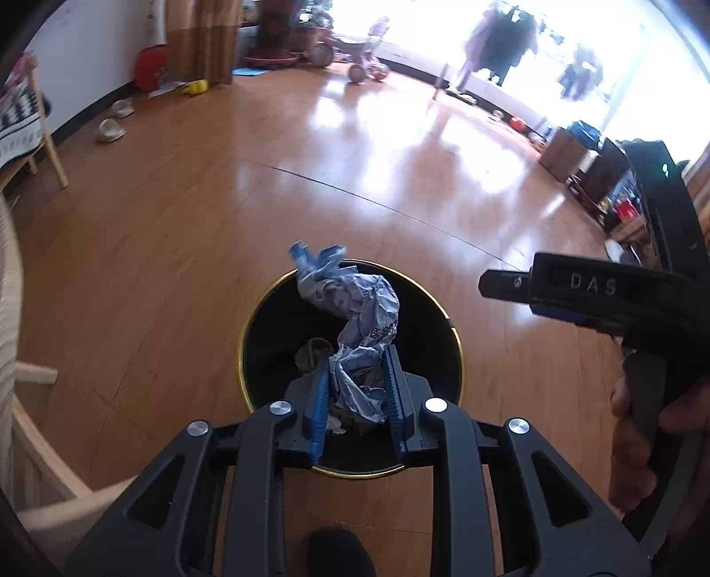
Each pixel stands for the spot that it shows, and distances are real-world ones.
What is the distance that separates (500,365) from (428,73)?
2.833 meters

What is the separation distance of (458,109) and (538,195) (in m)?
1.112

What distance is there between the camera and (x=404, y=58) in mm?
2014

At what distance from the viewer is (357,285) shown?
11.4 centimetres

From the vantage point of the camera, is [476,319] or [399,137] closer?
[476,319]

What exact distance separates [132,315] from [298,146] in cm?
77.2

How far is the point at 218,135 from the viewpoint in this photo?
0.835 meters

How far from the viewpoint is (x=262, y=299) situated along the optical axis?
0.264 metres

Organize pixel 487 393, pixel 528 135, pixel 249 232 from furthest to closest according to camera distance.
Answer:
pixel 528 135 → pixel 249 232 → pixel 487 393

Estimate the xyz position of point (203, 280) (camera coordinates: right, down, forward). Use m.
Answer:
(-0.332, -0.013, 0.527)

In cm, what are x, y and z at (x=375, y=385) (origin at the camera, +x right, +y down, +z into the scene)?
(0.9, 4.5, 11.6)

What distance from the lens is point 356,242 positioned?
68.5 centimetres

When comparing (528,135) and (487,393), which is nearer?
(487,393)

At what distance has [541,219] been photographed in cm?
109.2

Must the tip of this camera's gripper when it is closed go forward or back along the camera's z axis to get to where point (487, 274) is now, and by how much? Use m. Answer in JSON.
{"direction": "forward", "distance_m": 0.023}

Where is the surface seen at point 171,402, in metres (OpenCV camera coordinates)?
(-0.340, 0.213, 0.381)

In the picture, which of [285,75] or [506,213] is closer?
[506,213]

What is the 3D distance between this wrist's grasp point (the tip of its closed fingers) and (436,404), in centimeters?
6.1

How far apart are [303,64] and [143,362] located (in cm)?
228.8

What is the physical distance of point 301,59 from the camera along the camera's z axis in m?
1.578

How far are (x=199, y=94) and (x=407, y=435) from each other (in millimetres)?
1735

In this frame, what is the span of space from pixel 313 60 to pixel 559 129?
6.624ft

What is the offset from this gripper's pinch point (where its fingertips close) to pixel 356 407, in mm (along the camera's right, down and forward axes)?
(0, 13, -29)

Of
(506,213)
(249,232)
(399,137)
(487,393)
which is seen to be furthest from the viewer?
(399,137)

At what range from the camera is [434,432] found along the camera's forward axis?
6.8 centimetres

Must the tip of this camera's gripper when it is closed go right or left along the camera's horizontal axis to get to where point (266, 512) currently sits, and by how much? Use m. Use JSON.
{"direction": "left", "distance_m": 0.018}

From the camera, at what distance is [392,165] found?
3.099ft
